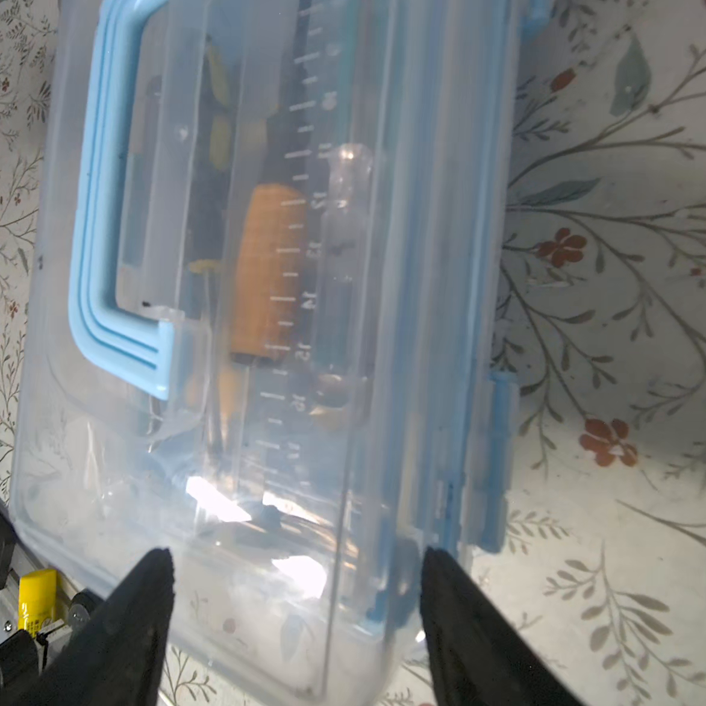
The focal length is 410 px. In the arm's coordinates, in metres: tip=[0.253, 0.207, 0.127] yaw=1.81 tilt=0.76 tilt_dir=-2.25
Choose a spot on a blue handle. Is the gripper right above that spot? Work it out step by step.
Blue handle: at (123, 340)
Spot straight below the gripper: (416, 476)
Offset right in the picture ≈ -0.051 m
Offset up in the picture ≈ 0.054 m
Picture right, in the arm's axes = (cos(yaw), sin(yaw)) = (cos(1.81), sin(1.81)) = (-0.237, 0.972)
Picture up, in the arm's axes = (-sin(yaw), cos(yaw)) = (-0.972, -0.237)
Move = offset right × picture right + offset up × picture up = -0.051 × (-0.237, 0.972) + 0.054 × (-0.972, -0.237) = (-0.040, -0.062) m
New position = tip + move = (0.253, 0.207) + (-0.040, -0.062) = (0.213, 0.145) m
Length of the move = √((-0.040)² + (-0.062)²) = 0.074 m
Lined up (within 0.02 m)? 0.074 ≥ 0.02, so no
